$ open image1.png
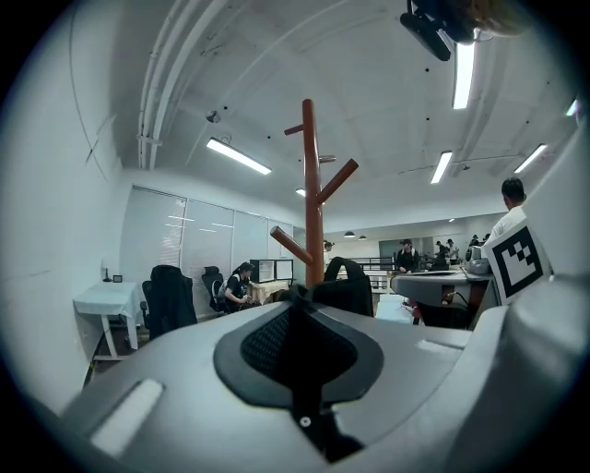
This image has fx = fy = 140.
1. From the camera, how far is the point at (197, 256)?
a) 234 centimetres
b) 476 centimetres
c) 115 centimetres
a)
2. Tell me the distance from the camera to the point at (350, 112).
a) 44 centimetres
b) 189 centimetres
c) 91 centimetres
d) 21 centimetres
b)
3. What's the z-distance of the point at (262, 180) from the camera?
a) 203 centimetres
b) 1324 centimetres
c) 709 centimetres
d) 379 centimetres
d)
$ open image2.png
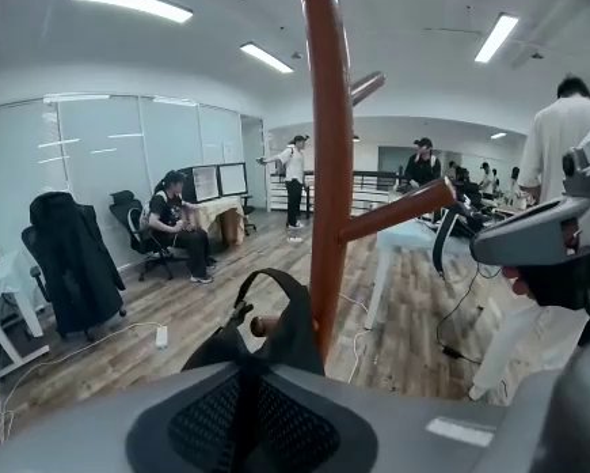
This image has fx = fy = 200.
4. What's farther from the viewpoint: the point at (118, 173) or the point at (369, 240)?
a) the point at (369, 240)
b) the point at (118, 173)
a)
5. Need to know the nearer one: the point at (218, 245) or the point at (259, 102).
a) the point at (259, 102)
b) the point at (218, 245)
b)
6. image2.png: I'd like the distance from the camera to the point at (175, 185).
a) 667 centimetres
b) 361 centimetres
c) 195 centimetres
c)
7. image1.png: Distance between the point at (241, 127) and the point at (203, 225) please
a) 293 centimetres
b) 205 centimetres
b)
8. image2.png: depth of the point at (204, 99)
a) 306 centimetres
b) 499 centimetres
a)
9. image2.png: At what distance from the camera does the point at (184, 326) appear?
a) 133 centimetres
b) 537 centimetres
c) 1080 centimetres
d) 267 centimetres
a)
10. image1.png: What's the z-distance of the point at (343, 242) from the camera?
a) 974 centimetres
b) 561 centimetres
b)
